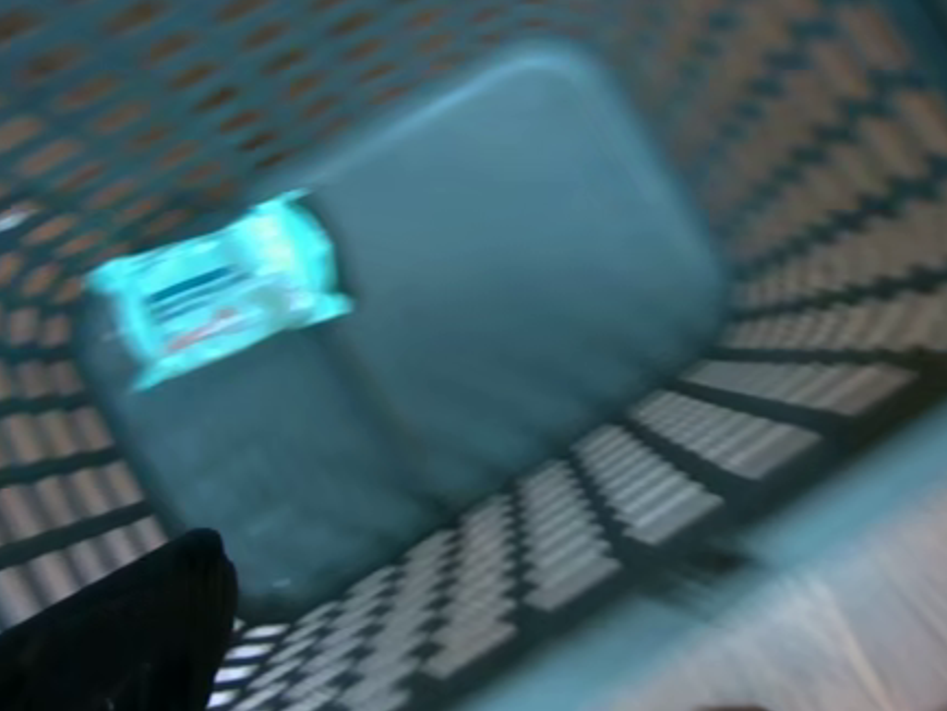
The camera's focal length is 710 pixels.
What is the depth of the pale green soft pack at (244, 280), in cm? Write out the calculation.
Real size ≈ 12.9 cm
Endpoints: (118, 329), (330, 247)
Size in the image = √((330 − 118)² + (329 − 247)²) = 227 px
Depth = focal length × real size / size in the image = 710 × 12.9 / 227 = 40.3 cm
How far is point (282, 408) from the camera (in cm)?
41.4
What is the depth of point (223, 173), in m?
0.387
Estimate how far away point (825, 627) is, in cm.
44.6
